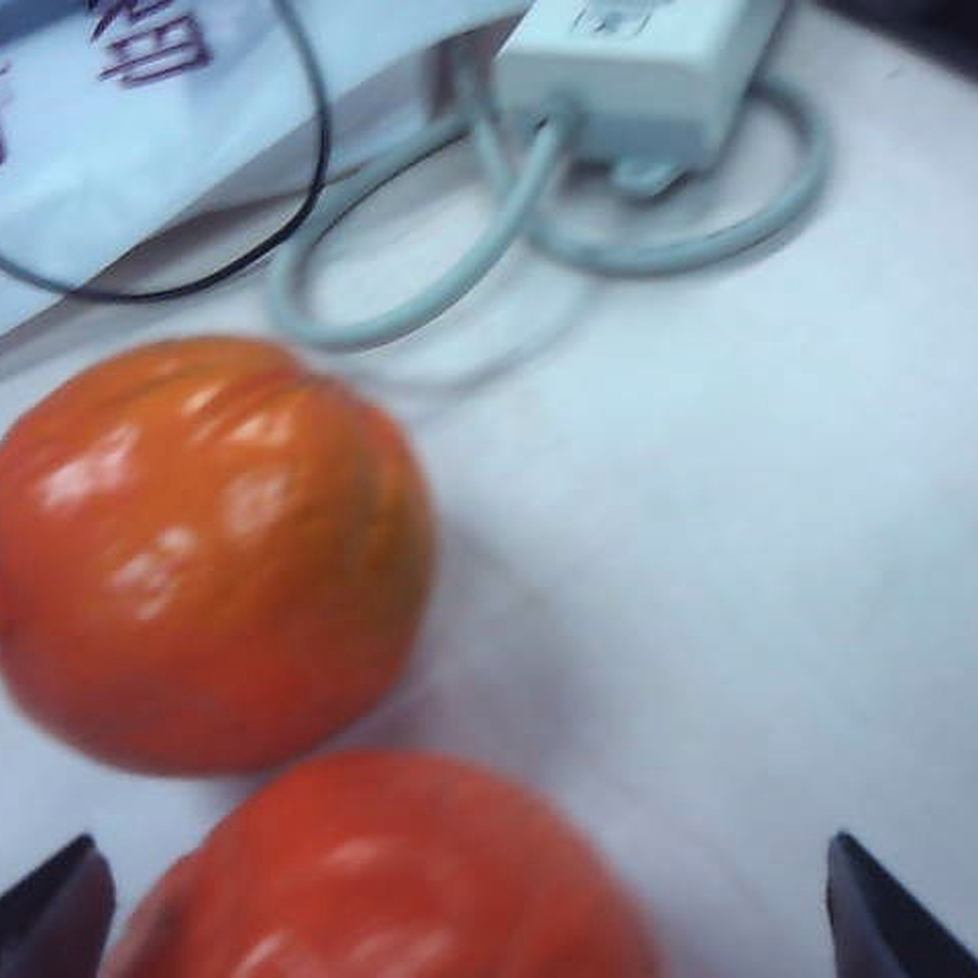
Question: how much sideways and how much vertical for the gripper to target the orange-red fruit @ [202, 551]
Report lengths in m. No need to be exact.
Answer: 0.04 m left, 0.00 m up

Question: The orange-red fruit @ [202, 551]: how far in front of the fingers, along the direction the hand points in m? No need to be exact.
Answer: 0.04 m

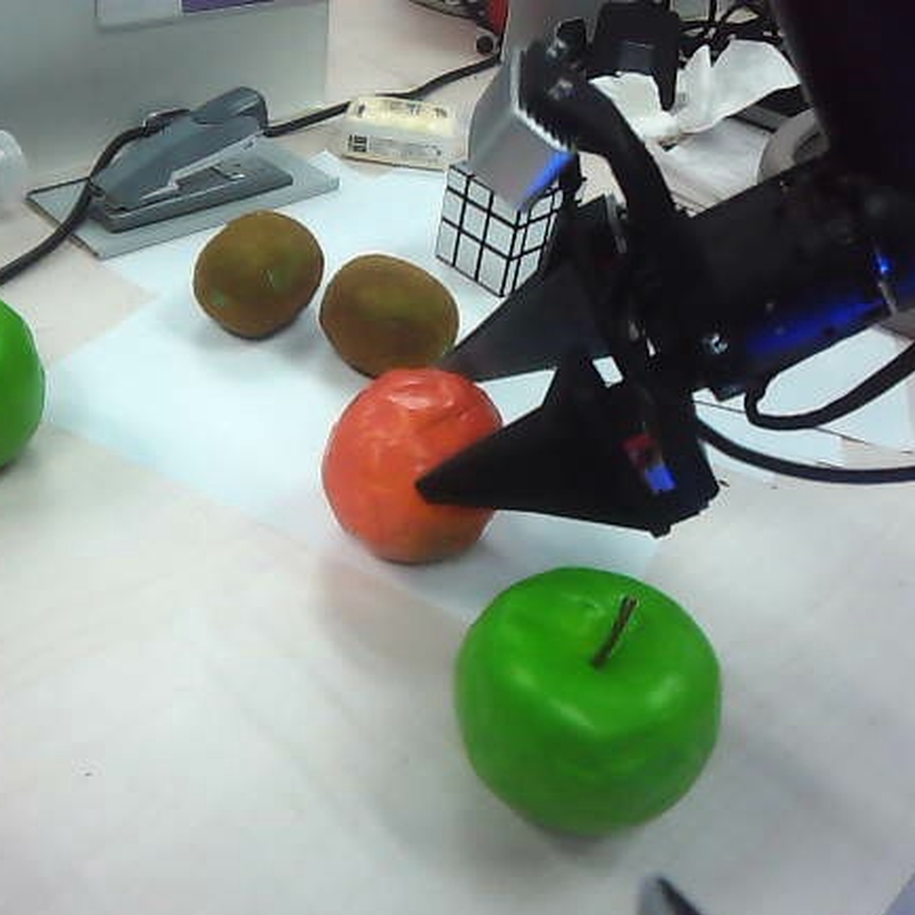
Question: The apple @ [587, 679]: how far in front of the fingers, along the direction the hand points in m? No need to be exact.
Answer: 0.15 m

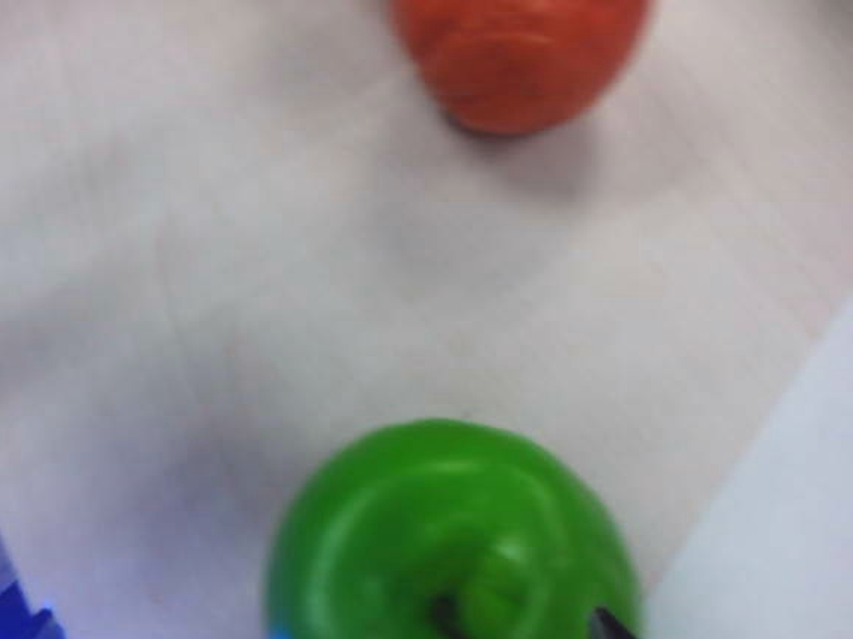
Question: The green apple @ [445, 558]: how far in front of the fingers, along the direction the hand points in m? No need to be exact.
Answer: 0.03 m

